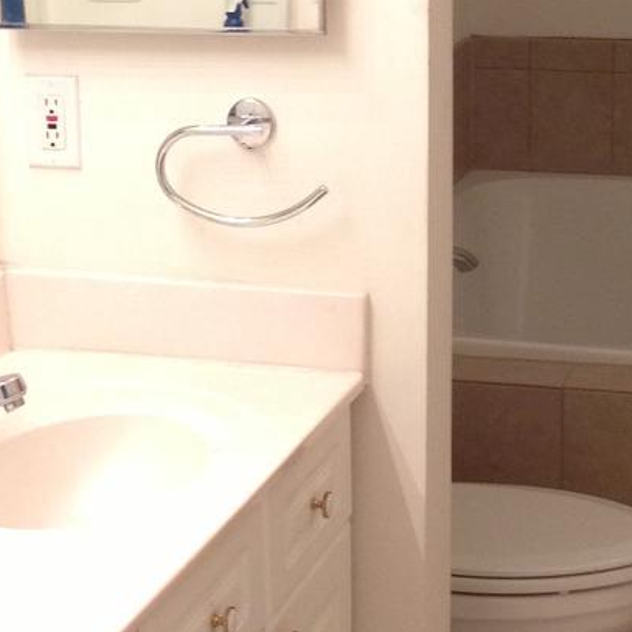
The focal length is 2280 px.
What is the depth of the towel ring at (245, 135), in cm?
275.1
